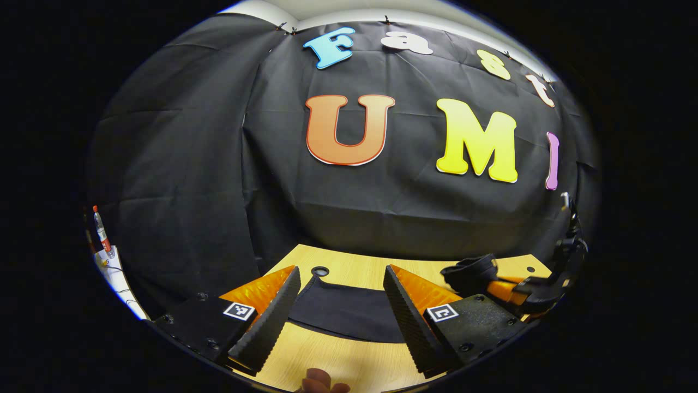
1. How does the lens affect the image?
Strong fisheye distortion, with black edges
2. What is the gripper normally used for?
It is used to grasp and hold objects.
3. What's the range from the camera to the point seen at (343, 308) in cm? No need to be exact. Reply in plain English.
Maybe 34 cm.
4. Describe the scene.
A wide fisheye view shows a two-fingered gripper above a light wooden table with a dark item lying on it. Behind the table hangs a black cloth backdrop decorated with colorful letters. Other dark and orange equipment sits at the right side.
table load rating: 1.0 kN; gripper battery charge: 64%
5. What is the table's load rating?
1.0 kN
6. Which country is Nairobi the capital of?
Kenya
